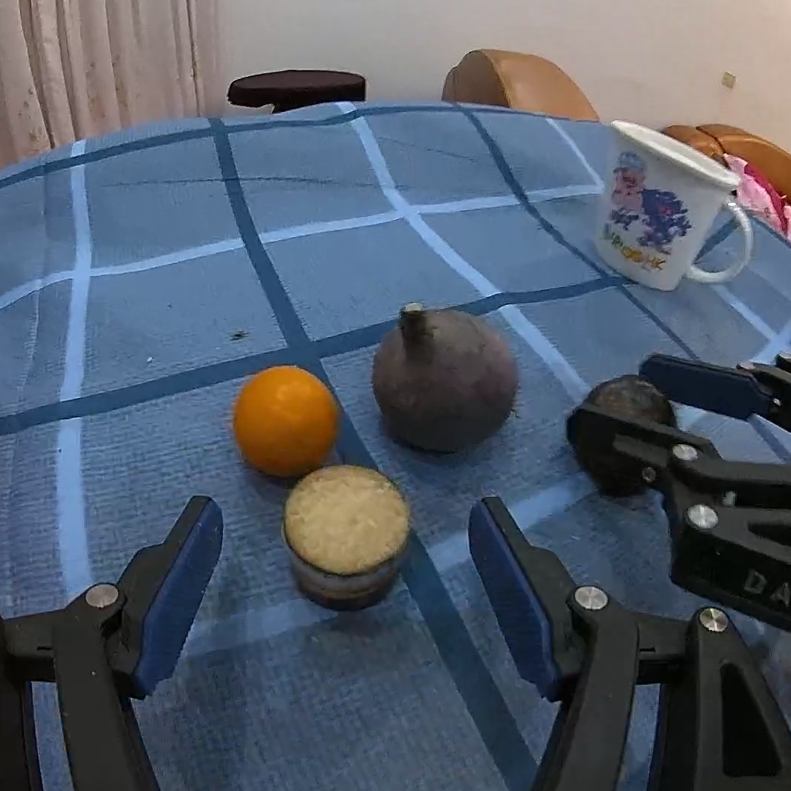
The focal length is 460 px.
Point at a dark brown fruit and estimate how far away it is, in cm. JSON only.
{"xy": [443, 374], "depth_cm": 13.8}
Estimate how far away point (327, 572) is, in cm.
10.6
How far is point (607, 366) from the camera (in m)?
0.197
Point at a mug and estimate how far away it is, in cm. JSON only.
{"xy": [663, 200], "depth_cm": 21.4}
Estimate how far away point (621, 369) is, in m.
0.197
